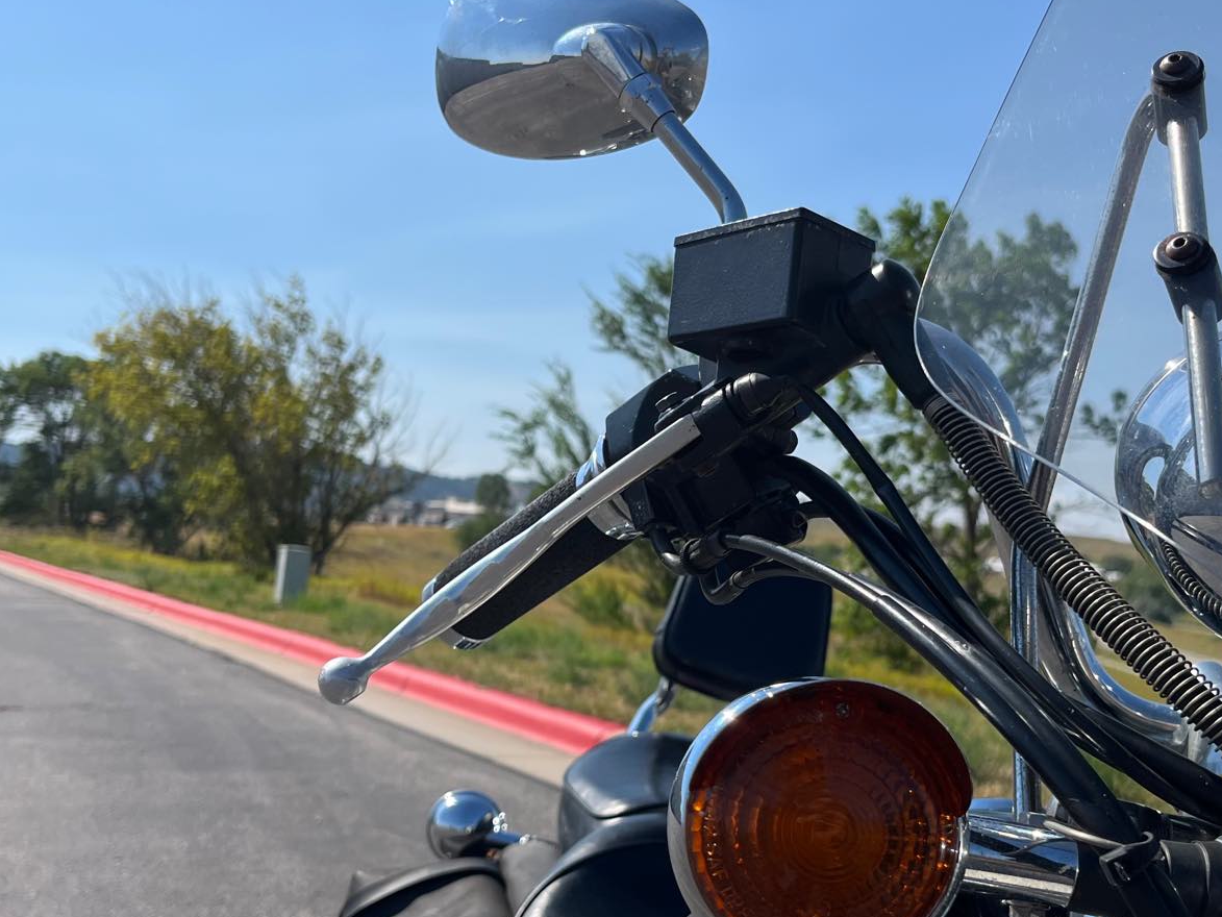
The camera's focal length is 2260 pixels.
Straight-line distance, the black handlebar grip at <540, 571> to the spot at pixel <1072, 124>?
about 26.9 cm
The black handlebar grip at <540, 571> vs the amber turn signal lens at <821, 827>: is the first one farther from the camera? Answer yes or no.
yes
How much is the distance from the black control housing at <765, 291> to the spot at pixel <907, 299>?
about 5.3 cm
